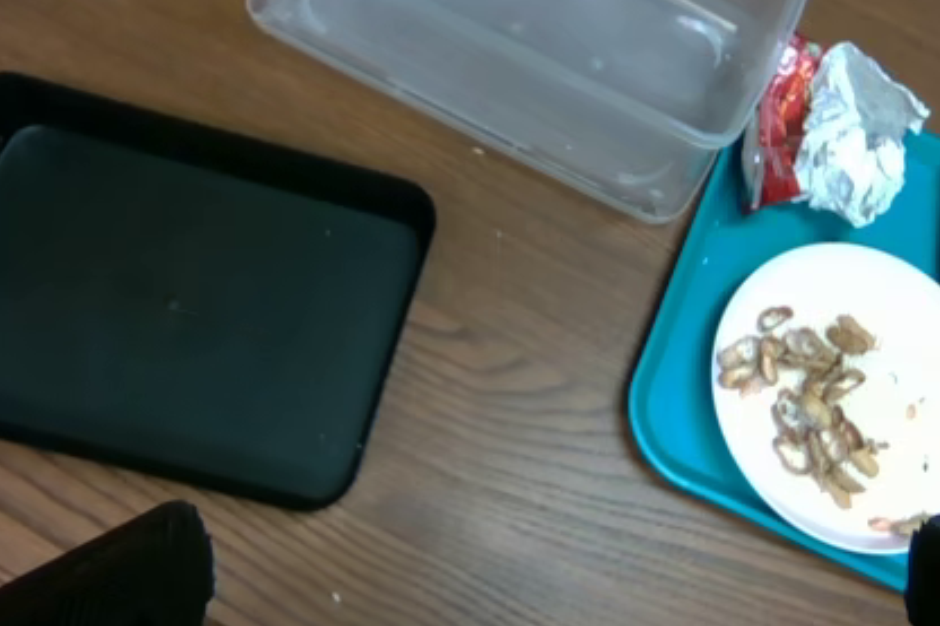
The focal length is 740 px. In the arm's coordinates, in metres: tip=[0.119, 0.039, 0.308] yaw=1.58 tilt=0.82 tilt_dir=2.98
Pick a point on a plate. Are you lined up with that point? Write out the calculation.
Plate: pixel (925, 407)
Spot straight below the gripper: (449, 551)
Error right in the image ≈ 0.284 m
Error up in the image ≈ 0.084 m
Image right, in the arm's axes = (cos(yaw), sin(yaw)) = (cos(1.58), sin(1.58)) = (-0.009, 1.000)
Image up, in the arm's axes = (-sin(yaw), cos(yaw)) = (-1.000, -0.009)
Move = error right · image right + error up · image up = 0.284 · (-0.009, 1.000) + 0.084 · (-1.000, -0.009) = (-0.087, 0.283) m
New position = tip + move = (0.119, 0.039) + (-0.087, 0.283) = (0.032, 0.322) m
Distance to move = √((-0.087)² + 0.283²) = 0.296 m
Lined up (within 0.02 m)? 0.296 ≥ 0.02, so no
